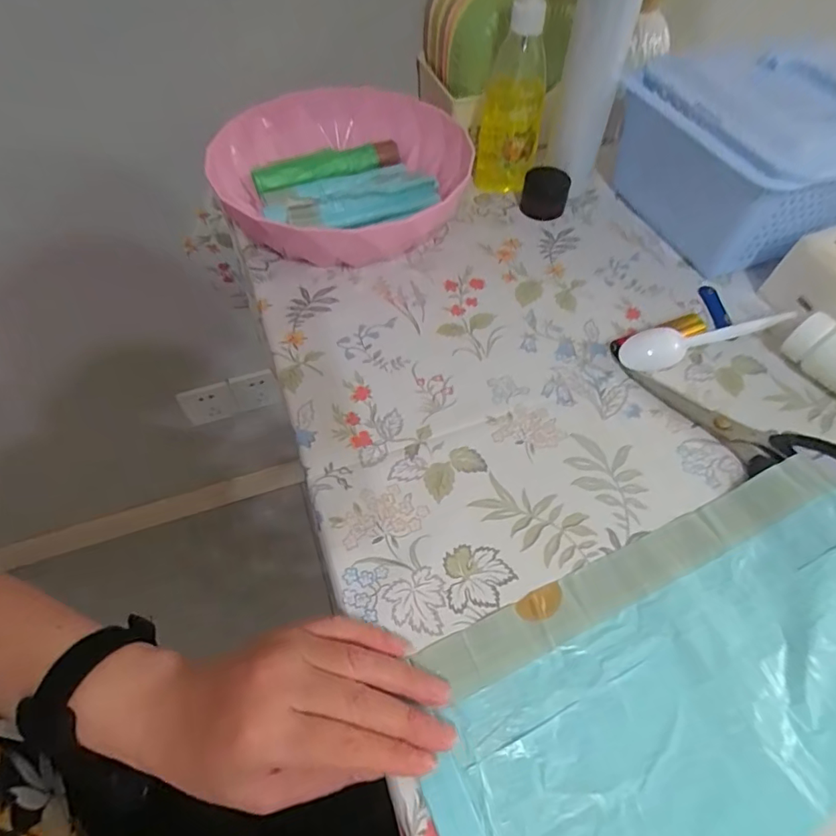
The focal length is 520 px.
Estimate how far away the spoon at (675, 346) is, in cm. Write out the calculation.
Edge pixels: (619, 359), (797, 314)
Actual span across the view ≈ 14.8 cm
Span in pixels = √((797 − 619)² + (359 − 314)²) = 184 px
Distance = focal length × actual span ÷ span in pixels = 520 × 14.8 ÷ 184 = 41.8 cm
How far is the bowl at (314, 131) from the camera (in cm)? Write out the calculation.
Edge pixels: (204, 170), (472, 170)
Actual span across the view ≈ 25.8 cm
Span in pixels = 472 − 204 = 268 px
Distance = focal length × actual span ÷ span in pixels = 520 × 25.8 ÷ 268 = 50.1 cm
